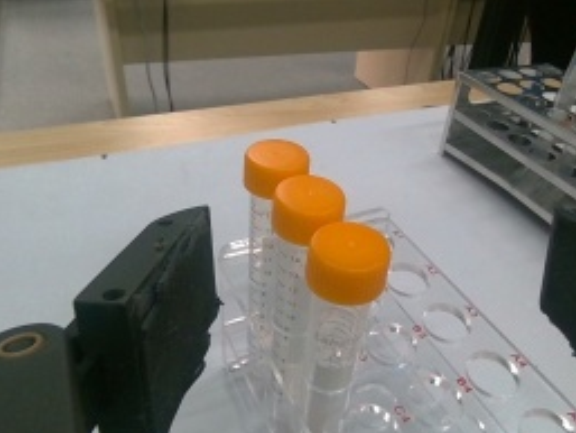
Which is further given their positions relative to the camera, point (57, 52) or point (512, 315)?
point (57, 52)

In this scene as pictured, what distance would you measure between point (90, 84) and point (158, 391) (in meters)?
2.380

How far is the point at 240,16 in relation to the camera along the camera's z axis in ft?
4.925

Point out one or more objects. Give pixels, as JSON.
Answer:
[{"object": "clear plastic rack", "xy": [480, 389]}]

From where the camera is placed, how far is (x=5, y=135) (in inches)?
17.37

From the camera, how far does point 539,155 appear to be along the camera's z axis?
332mm

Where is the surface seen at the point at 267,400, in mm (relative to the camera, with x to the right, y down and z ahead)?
(-9, 81, 212)

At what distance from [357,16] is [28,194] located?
58.38 inches

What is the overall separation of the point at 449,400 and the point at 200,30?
150.4 cm

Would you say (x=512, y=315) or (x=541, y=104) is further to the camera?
(x=541, y=104)

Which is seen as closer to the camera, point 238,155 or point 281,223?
point 281,223

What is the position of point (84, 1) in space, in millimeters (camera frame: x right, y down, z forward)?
(-1309, -1389, 3292)

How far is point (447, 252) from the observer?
0.309m

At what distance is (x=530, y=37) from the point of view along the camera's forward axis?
145.7cm

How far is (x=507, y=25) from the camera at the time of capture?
1412mm

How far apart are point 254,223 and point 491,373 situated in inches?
3.67

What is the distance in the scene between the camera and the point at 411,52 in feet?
5.753

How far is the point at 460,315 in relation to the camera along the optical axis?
17.3 centimetres
